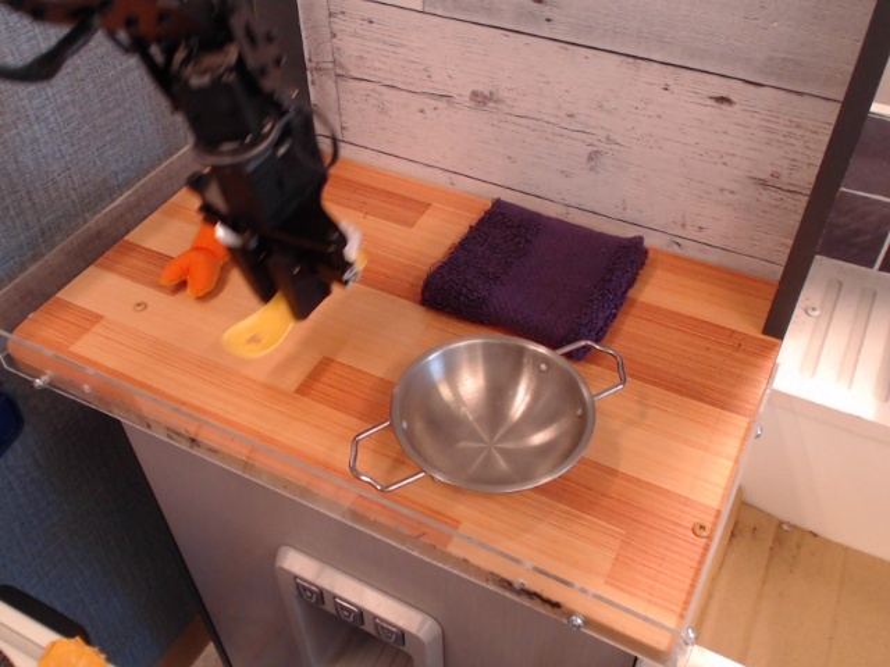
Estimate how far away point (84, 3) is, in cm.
25.3
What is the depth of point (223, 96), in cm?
35.2
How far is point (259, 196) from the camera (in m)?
0.388
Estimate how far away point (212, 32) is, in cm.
32.0
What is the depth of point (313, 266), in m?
0.415
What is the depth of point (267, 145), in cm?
37.2
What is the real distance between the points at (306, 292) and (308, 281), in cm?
0.7
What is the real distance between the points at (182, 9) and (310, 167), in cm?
12.6
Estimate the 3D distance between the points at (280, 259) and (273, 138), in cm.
6.2
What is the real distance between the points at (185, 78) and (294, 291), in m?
0.119
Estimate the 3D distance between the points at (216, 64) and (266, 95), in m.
0.023
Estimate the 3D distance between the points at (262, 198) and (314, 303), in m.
0.078
